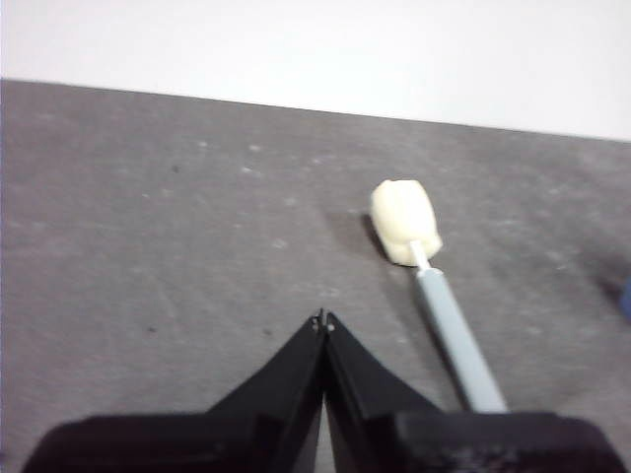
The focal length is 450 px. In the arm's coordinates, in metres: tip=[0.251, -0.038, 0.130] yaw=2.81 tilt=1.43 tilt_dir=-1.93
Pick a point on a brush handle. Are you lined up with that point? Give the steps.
Brush handle: at (485, 398)
Going straight down, the gripper lands: below the picture
Offset right in the picture ≈ 0.118 m
Offset up in the picture ≈ 0.085 m
Picture right, in the arm's axes = (cos(yaw), sin(yaw)) = (cos(2.81), sin(2.81)) = (-0.946, 0.326)
Picture up, in the arm's axes = (-sin(yaw), cos(yaw)) = (-0.326, -0.946)
Move = offset right × picture right + offset up × picture up = 0.118 × (-0.946, 0.326) + 0.085 × (-0.326, -0.946) = (-0.139, -0.042) m
New position = tip + move = (0.251, -0.038) + (-0.139, -0.042) = (0.112, -0.080) m
Length of the move = √((-0.139)² + (-0.042)²) = 0.145 m
Lined up (within 0.02 m)? 0.145 ≥ 0.02, so no
